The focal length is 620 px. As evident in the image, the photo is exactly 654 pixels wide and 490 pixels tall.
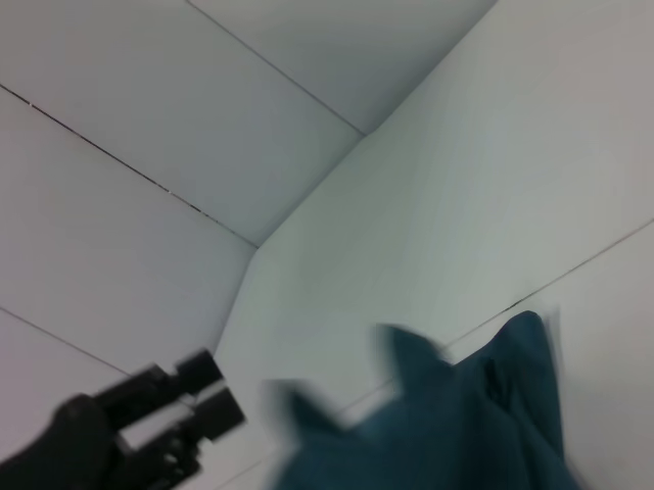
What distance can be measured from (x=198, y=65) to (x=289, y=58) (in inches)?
6.49

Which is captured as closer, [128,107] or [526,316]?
[526,316]

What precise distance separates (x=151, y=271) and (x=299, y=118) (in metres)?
0.414

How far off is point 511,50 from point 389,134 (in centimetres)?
28.6

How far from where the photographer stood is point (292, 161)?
1.205 metres

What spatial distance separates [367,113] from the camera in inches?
43.20

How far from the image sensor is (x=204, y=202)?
1.316m

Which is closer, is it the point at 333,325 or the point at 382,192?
the point at 333,325

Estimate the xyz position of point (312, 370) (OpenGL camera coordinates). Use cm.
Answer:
(-2.4, -14.2, -72.3)

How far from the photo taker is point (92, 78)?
113.2cm

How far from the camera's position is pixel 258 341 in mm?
981

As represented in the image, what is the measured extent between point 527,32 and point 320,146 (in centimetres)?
50.1

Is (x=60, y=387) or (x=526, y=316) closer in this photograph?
(x=526, y=316)

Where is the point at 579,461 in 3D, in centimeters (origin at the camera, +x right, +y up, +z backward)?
(13.1, -11.3, -33.1)

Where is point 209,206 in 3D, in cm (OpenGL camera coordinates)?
(-26.2, 8.9, -132.2)

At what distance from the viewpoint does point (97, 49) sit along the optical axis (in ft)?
3.575

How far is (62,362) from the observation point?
3.350 ft

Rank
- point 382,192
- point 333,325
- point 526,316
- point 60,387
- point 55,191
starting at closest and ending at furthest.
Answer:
point 526,316 < point 333,325 < point 382,192 < point 60,387 < point 55,191

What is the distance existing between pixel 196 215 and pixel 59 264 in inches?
12.43

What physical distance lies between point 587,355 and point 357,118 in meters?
0.805

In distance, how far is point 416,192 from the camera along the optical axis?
75.7 centimetres

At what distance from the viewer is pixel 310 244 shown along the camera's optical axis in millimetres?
1045

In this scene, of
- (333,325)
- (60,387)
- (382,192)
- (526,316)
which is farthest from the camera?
(60,387)
